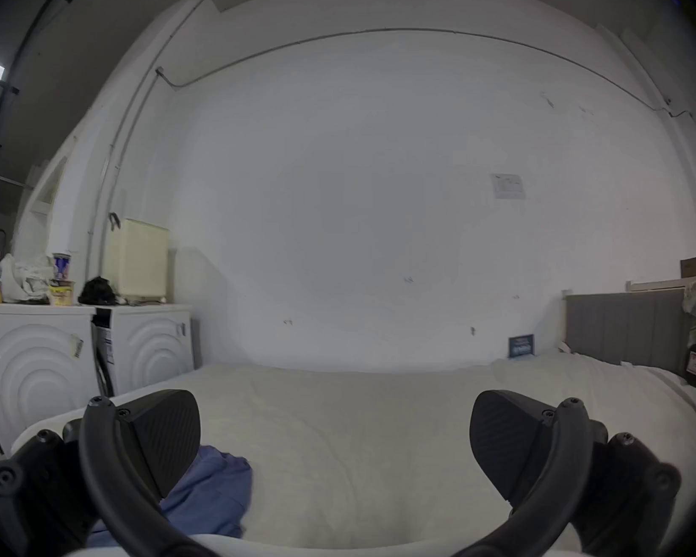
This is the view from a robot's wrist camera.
Looking from the camera, how much further away is point (206,294) than point (336,416)?
0.7 m.
How far does the camera sit from point (275,343)?
1.3 m.
Tell me: point (289,405) or point (233,341), which is nearer the camera?
Point (289,405).
What is the distance between the camera and point (229,227)?
1.4 m.
What is the Euclidean distance between point (346,426) and point (206,294)?
1.2 m.
How far away does point (346,426) sit from the point where this was shot?
0.6 m.
